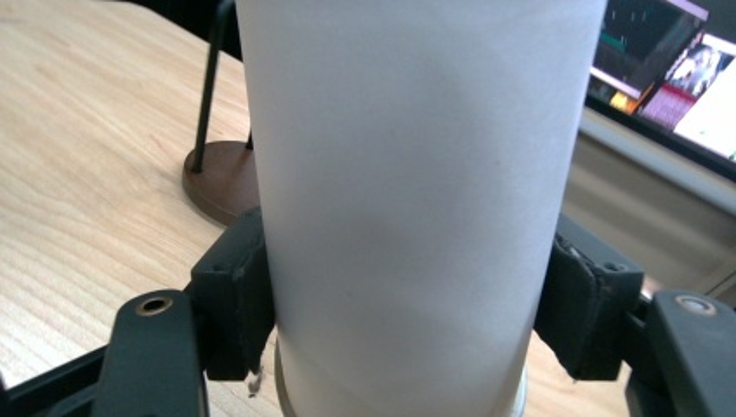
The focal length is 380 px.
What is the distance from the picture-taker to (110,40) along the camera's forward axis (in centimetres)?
40.5

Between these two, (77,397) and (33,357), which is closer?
(77,397)

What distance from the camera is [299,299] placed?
70 mm

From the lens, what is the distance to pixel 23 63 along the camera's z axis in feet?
1.01

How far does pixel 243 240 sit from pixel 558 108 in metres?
0.06

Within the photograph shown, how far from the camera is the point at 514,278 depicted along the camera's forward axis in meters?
0.06

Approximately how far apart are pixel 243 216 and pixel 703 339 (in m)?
0.09

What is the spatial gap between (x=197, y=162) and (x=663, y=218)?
5.464ft

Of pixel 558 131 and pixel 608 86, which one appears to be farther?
pixel 608 86

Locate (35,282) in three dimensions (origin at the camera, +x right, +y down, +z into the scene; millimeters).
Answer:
(-153, 34, 173)

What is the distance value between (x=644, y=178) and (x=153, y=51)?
1567mm

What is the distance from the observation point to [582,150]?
1.40 metres

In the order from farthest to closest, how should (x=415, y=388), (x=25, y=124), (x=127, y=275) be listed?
(x=25, y=124) > (x=127, y=275) > (x=415, y=388)

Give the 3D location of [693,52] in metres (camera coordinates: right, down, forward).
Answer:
(1.263, -0.600, 1.452)

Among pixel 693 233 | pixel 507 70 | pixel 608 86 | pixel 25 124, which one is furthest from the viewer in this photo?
pixel 608 86

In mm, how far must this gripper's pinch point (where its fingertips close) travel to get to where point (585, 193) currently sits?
1580

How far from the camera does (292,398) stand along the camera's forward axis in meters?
0.08

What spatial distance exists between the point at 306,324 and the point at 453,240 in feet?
0.11

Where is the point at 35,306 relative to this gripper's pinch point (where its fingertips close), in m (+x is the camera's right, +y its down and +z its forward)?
(-0.154, 0.037, 0.052)

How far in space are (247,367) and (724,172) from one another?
126.4cm

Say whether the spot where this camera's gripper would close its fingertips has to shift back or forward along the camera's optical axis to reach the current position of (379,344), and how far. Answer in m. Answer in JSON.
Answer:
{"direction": "back", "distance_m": 0.048}

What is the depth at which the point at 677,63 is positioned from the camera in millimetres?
1477

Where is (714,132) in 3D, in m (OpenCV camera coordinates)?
(1.394, -0.302, 1.505)

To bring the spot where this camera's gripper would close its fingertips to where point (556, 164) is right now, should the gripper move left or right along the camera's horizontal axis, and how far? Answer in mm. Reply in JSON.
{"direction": "right", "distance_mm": 20}

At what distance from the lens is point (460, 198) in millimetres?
53

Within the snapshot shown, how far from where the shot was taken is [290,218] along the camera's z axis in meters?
0.06

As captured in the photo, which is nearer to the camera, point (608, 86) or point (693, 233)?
point (693, 233)
